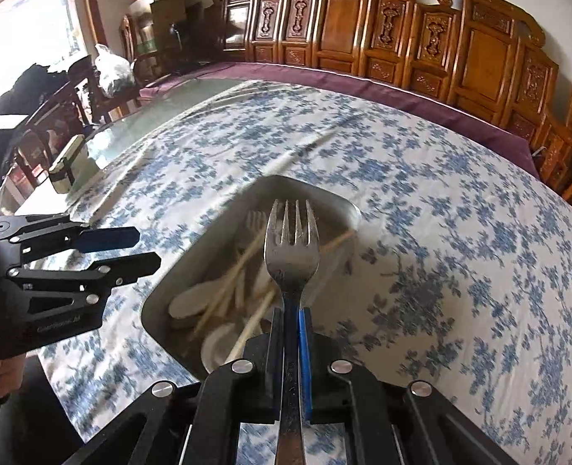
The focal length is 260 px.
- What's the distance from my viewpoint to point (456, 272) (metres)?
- 0.247 metres
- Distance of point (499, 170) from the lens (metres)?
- 0.376 metres
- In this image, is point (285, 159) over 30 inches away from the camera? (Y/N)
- N
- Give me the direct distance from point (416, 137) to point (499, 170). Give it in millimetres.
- 192 millimetres
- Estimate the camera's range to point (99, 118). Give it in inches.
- 43.5 inches
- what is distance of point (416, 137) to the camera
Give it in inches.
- 17.1 inches
